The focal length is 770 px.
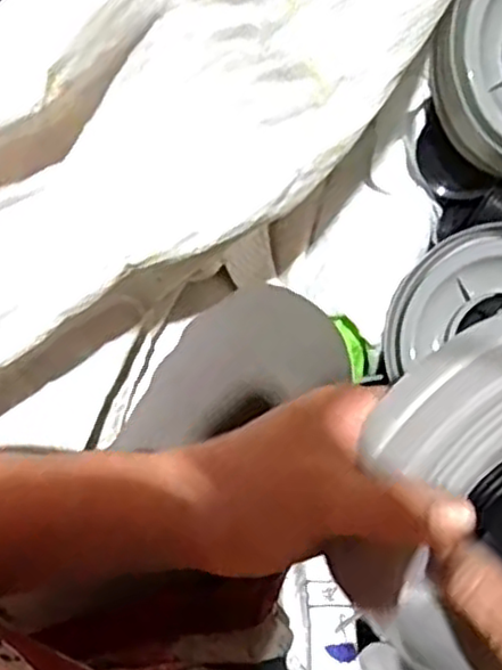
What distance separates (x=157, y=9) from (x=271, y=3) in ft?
0.172

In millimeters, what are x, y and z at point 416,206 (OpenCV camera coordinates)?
(137, -101, 665)

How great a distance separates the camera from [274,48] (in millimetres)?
401

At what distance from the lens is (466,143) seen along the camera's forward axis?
0.603 meters

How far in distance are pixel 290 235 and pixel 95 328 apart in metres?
0.193

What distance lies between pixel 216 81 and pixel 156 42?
3.3cm

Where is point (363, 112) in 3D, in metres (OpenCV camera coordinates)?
(0.060, -0.113, 0.434)

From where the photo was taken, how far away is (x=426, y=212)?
666mm

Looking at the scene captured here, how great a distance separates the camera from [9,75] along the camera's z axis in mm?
355

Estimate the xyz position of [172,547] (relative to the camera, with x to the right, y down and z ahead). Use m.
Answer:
(-0.031, 0.084, 0.294)

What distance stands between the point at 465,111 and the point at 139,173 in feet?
0.892

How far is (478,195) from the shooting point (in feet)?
2.055

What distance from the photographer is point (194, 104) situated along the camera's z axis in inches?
16.46

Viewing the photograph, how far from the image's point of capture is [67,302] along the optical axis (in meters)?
0.436

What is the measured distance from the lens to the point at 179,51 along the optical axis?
1.327 feet

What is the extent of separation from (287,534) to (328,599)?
317 mm

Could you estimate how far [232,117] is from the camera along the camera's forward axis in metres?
0.423

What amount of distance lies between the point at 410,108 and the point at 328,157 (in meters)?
0.199
